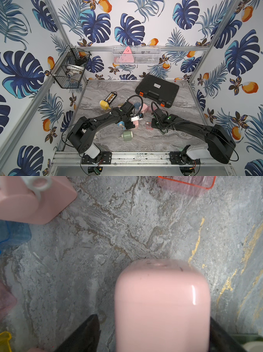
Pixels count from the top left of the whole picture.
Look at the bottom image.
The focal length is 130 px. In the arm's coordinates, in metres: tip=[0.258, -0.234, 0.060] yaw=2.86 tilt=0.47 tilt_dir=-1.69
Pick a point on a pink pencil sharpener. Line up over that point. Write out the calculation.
Pink pencil sharpener: pixel (162, 311)
Spot straight below the gripper: (150, 322)
Error right in the picture ≈ 0.007 m
Error up in the picture ≈ 0.021 m
Picture right, in the arm's axes = (cos(yaw), sin(yaw)) = (cos(2.86), sin(2.86)) = (-0.961, 0.278)
Picture up, in the arm's axes = (-sin(yaw), cos(yaw)) = (-0.278, -0.961)
Move = error right × picture right + error up × picture up = 0.007 × (-0.961, 0.278) + 0.021 × (-0.278, -0.961) = (-0.013, -0.018) m
Goal = tip + move = (0.258, -0.234) + (-0.013, -0.018) = (0.245, -0.252) m
Distance to move = √((-0.013)² + (-0.018)²) = 0.022 m
Lined up before moving (within 0.02 m)? 0.022 ≥ 0.02, so no
